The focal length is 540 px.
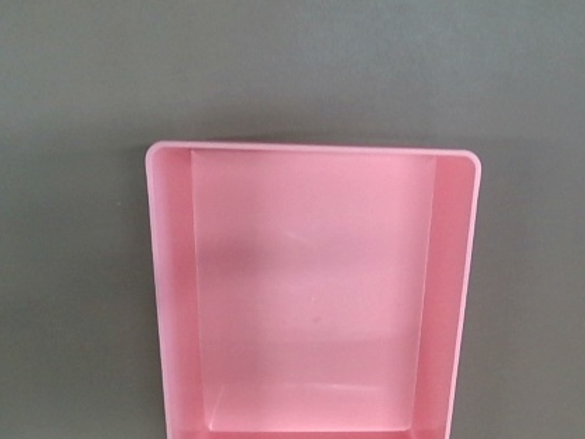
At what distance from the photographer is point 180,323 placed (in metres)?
0.48

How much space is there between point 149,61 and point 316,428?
15.37 inches

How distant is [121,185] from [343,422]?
32.3 centimetres

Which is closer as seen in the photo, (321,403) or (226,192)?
(226,192)

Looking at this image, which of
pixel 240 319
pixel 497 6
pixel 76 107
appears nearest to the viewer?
pixel 497 6

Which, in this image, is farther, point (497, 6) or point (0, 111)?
point (0, 111)

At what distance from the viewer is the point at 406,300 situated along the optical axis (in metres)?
0.52

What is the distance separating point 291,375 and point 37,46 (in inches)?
14.57

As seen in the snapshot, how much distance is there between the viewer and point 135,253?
1.696 feet

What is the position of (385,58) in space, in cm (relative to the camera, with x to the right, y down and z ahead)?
(7.9, -13.7, 46.6)

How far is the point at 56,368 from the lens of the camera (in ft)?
1.80

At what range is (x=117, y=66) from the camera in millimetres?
477

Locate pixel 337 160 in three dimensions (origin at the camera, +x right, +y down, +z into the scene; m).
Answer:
(0.041, -0.052, 0.489)

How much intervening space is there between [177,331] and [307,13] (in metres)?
0.29

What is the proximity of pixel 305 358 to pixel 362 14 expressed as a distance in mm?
323

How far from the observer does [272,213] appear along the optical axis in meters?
0.50

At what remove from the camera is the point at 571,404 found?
21.44 inches

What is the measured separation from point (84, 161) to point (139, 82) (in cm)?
8.6

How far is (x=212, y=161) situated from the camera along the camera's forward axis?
49.4cm

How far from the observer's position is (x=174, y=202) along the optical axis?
0.46m

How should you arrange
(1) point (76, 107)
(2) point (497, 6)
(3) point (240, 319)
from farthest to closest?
(3) point (240, 319) > (1) point (76, 107) > (2) point (497, 6)

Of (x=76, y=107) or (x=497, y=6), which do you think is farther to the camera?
(x=76, y=107)

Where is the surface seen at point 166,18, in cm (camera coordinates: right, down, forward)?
(-10.2, -16.3, 46.6)
